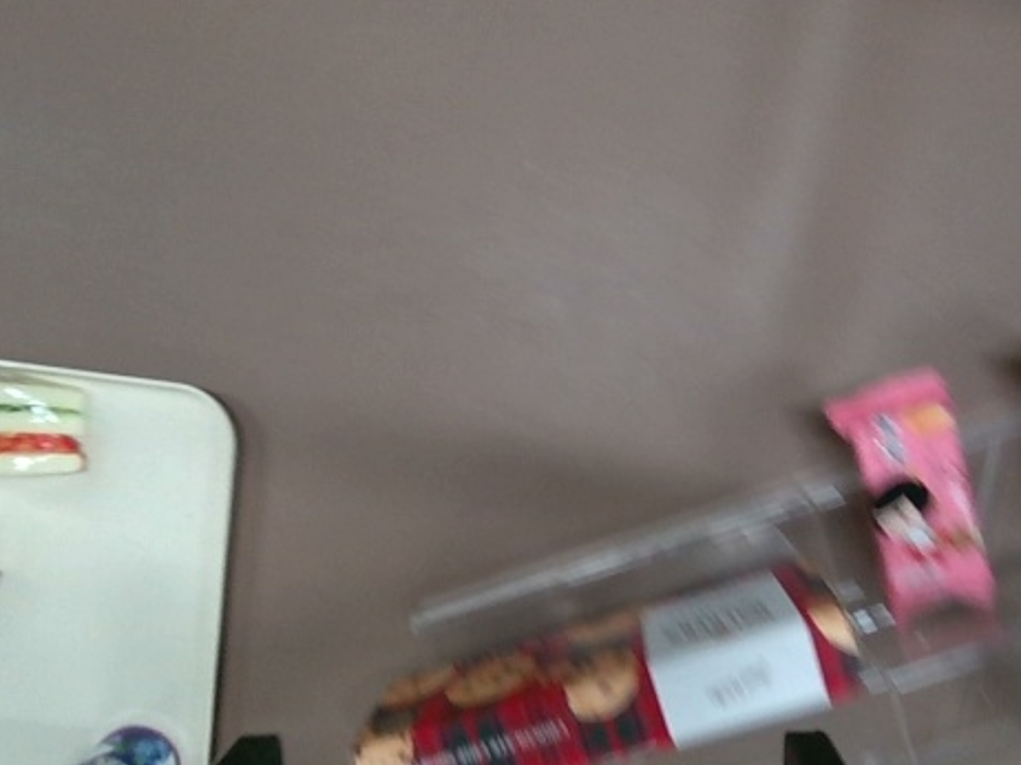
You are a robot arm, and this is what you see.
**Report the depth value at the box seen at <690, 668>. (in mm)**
387

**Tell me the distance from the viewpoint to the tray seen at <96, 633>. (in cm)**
51

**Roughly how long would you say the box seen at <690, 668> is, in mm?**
238

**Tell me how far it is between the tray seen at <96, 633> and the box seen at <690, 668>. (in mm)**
363

